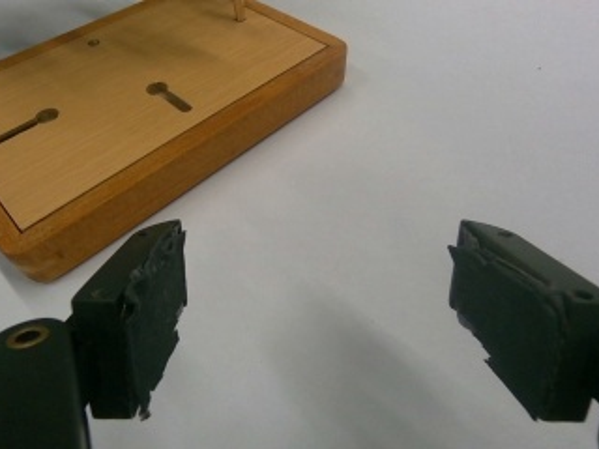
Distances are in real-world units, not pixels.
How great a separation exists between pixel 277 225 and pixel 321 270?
26mm

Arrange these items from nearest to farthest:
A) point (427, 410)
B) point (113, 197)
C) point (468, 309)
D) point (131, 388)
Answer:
point (131, 388), point (468, 309), point (427, 410), point (113, 197)

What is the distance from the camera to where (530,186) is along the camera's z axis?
0.174m

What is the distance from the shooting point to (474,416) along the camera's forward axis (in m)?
0.121

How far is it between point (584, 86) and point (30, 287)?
0.893ft

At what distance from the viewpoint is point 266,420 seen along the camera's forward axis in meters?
0.120

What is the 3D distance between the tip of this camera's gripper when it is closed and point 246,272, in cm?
4.6

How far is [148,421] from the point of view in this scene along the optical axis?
11.9 centimetres

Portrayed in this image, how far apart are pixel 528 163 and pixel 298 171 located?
10.1cm

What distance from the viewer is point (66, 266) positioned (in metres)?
0.144

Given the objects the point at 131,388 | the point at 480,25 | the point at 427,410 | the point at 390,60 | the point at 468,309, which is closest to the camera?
the point at 131,388

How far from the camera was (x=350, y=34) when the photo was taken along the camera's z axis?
0.245 metres

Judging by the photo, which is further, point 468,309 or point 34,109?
point 34,109

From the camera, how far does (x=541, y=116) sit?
0.200 m

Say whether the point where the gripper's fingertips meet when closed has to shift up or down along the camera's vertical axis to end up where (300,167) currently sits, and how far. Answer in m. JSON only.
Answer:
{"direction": "up", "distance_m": 0.032}

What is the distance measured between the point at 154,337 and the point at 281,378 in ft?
0.201

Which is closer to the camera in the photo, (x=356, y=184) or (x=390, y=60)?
(x=356, y=184)

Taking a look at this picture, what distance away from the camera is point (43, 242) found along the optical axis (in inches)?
5.16

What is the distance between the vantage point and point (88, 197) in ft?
0.465

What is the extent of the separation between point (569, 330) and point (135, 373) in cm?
7.1

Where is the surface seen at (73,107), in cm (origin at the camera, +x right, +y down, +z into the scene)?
(-9.8, -5.1, 17.1)

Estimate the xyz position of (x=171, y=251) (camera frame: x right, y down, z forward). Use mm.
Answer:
(-28, 6, 88)

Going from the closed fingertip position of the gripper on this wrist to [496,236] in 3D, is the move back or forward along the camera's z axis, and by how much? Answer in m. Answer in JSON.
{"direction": "back", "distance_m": 0.026}

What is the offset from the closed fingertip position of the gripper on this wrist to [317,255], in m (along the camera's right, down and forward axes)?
(0.002, 0.005, 0.041)

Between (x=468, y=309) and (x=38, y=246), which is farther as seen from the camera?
(x=38, y=246)

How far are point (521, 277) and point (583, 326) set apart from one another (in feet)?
0.039

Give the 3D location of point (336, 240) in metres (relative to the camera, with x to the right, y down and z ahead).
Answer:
(0.014, 0.006, 0.158)
